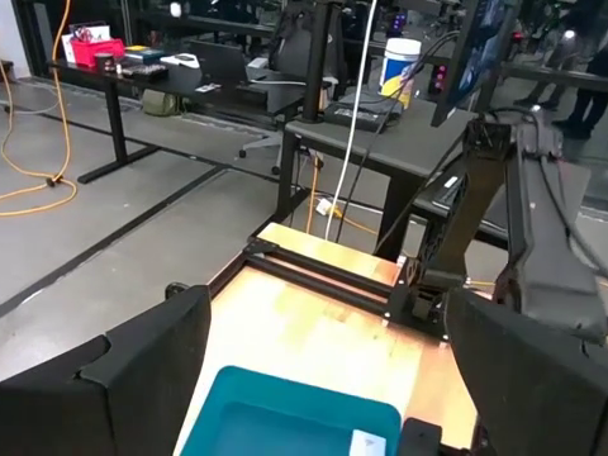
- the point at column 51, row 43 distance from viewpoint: 4363 millimeters.
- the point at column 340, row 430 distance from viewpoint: 576 millimeters.
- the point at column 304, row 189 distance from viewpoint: 2870 millimeters.
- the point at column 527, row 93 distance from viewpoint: 3267 millimeters.
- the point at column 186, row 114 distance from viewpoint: 4040 millimeters.
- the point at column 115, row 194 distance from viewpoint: 2659 millimeters.
